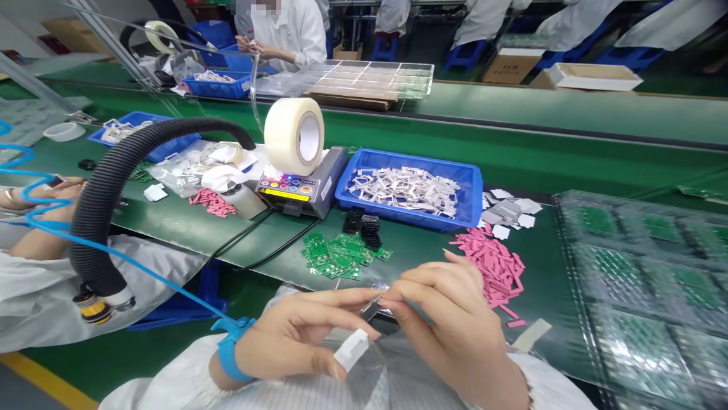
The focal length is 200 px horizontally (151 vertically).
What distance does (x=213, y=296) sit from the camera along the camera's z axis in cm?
80.9

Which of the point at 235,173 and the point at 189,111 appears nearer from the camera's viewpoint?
the point at 235,173

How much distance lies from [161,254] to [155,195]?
0.810 feet

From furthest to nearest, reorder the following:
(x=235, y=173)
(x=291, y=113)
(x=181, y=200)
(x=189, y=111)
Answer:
(x=189, y=111) → (x=181, y=200) → (x=235, y=173) → (x=291, y=113)

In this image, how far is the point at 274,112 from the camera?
20.4 cm

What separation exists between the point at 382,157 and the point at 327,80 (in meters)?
0.528

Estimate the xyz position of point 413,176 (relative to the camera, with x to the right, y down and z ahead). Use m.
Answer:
(0.104, -0.083, 0.460)

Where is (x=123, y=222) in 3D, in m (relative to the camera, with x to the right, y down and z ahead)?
(-0.549, 0.057, 0.349)

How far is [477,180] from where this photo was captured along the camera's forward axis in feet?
1.406

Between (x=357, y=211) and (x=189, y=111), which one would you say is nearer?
(x=357, y=211)

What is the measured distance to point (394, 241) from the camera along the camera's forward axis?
0.436 metres

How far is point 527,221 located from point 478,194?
0.137 metres

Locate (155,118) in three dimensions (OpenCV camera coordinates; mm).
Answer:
(-637, -359, 468)

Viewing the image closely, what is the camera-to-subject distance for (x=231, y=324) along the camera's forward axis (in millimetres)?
174

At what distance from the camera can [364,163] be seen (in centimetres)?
48.4

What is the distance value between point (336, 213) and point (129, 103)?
253.3 cm

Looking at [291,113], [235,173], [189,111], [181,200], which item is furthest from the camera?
[189,111]

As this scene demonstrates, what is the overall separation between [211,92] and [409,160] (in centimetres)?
86.1

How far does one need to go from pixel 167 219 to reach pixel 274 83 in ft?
2.647

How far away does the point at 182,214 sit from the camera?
383 millimetres

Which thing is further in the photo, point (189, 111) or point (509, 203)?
point (189, 111)

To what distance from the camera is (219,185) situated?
27.6 centimetres

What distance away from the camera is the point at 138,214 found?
364 millimetres
